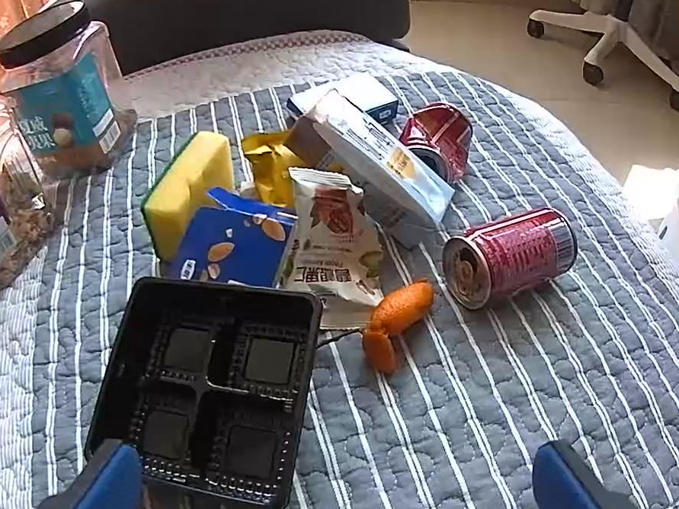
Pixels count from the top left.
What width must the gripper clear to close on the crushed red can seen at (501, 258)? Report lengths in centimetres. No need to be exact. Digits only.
5

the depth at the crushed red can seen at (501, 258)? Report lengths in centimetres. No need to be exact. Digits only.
27

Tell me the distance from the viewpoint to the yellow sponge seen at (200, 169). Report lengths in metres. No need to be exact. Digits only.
0.31

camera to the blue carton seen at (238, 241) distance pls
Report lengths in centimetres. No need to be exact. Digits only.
29

